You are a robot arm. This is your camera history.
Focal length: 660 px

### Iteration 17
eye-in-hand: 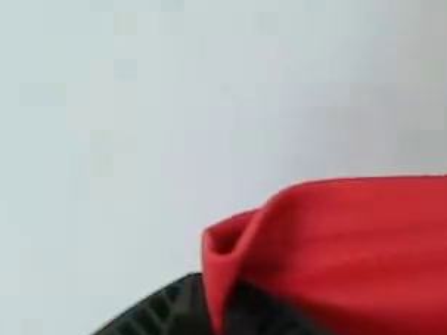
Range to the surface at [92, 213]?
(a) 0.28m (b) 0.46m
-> (a) 0.28m
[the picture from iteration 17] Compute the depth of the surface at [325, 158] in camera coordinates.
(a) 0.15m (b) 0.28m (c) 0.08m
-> (b) 0.28m

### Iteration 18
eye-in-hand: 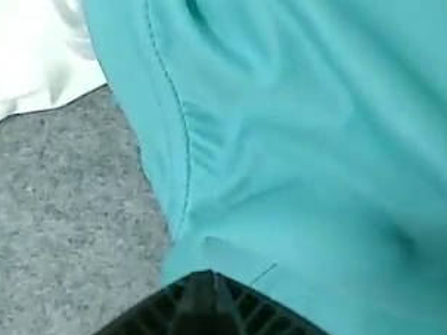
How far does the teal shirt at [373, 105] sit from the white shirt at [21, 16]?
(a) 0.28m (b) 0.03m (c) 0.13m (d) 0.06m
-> (c) 0.13m

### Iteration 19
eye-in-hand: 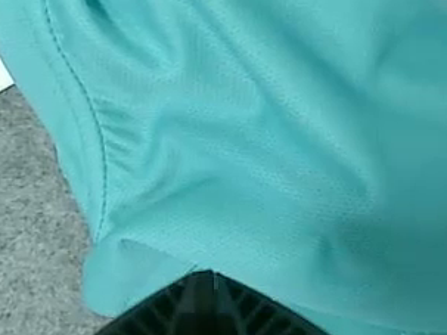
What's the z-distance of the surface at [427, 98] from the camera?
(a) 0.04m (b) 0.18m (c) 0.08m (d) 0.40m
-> (b) 0.18m
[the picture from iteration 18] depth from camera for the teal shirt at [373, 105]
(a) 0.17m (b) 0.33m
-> (a) 0.17m
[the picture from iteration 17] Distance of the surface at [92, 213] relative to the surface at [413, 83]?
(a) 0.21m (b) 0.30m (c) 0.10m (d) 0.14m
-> (d) 0.14m
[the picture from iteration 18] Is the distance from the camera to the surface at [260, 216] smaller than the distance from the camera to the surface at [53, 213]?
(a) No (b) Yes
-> (b) Yes
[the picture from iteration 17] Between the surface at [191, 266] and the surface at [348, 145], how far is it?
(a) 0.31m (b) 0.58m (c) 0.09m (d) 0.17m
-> (c) 0.09m
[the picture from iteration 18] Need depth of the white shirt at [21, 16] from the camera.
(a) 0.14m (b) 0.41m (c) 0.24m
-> (c) 0.24m
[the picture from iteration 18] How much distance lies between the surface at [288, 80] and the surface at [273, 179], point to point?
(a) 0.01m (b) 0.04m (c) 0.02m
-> (b) 0.04m
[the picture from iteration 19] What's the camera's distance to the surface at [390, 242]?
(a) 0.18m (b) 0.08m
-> (a) 0.18m
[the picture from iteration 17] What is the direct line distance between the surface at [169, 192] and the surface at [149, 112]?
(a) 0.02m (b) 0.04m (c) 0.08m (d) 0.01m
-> (b) 0.04m
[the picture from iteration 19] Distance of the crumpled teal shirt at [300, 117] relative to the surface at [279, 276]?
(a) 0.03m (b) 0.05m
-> (b) 0.05m
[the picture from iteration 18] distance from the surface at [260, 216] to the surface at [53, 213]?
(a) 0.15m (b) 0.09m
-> (b) 0.09m
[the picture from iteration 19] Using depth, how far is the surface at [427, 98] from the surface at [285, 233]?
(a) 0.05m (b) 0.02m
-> (a) 0.05m
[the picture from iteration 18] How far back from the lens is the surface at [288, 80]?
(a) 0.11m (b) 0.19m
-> (b) 0.19m
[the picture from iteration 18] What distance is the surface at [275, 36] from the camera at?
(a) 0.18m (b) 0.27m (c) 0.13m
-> (a) 0.18m
